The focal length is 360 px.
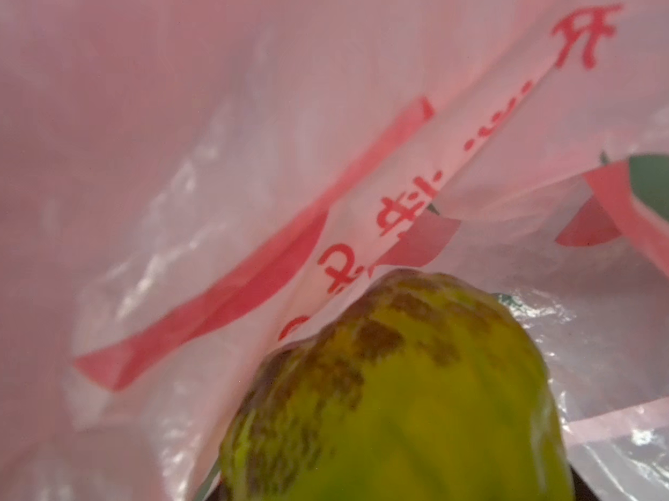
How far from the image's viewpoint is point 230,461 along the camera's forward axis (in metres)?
0.068

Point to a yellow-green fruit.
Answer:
[396,425]

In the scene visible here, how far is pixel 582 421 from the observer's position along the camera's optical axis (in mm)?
152

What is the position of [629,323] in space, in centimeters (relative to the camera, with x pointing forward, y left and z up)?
(14.5, -13.5, -3.1)

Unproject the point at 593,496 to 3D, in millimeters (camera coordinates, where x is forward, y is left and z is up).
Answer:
(63, -51, -45)

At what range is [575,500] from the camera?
6.2 cm

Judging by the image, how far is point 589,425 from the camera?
0.150 meters

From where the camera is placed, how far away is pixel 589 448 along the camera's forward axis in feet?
0.488

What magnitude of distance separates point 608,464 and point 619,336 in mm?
53

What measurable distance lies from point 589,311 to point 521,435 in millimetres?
137

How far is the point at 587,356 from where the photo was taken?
0.508 ft

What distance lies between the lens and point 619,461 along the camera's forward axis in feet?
0.461

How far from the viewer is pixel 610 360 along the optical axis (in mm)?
148
